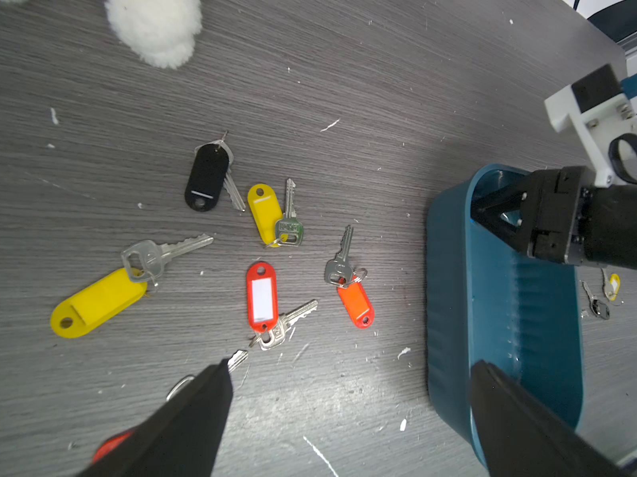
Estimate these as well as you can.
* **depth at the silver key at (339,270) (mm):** 237
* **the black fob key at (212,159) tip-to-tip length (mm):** 49
